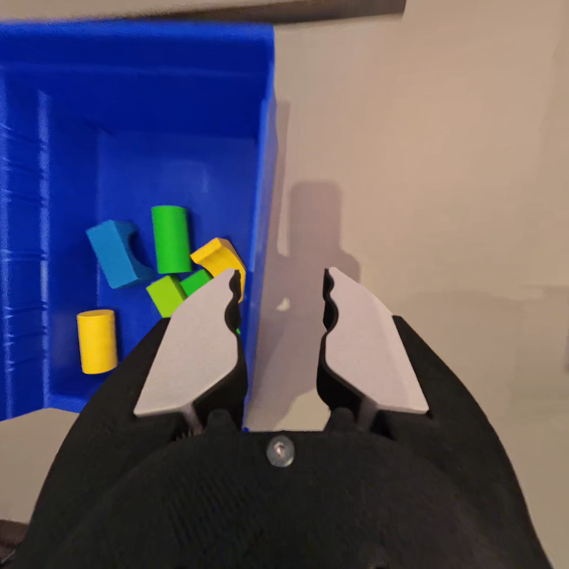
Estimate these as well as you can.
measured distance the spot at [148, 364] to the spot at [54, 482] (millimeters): 30
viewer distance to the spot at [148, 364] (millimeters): 74
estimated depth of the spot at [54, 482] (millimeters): 49
